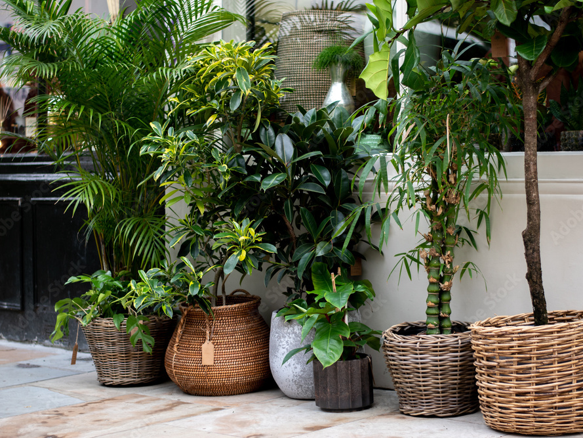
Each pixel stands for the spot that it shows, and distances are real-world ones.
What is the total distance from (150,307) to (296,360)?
3.24 ft

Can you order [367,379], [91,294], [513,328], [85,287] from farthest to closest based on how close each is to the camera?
1. [85,287]
2. [91,294]
3. [367,379]
4. [513,328]

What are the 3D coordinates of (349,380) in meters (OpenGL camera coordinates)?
(0.25, -0.70, -2.95)

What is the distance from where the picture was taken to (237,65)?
127 inches

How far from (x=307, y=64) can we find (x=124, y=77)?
3.47ft

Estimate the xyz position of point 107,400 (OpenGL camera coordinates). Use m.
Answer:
(-0.90, -0.89, -3.35)

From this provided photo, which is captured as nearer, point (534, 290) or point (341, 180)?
point (534, 290)

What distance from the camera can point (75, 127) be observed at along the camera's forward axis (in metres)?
3.64

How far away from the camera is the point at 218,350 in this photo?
3.35 meters

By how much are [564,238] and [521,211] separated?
22 cm

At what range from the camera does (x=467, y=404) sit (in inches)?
112

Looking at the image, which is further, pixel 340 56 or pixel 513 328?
pixel 340 56

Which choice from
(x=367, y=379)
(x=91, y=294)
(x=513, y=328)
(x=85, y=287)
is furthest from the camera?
(x=85, y=287)

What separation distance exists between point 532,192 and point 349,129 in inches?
38.8

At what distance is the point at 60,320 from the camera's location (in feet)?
11.7

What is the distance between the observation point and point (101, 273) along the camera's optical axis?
3670mm

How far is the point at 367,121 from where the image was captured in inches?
113

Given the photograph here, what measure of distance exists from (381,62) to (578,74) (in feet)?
3.74

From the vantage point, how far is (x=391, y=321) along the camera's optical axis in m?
3.43

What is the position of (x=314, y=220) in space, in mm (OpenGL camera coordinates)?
(109, -6, -3236)

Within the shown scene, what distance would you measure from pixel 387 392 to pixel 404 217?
0.86 meters

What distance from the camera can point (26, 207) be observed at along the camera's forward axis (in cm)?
492

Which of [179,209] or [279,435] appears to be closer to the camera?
[279,435]
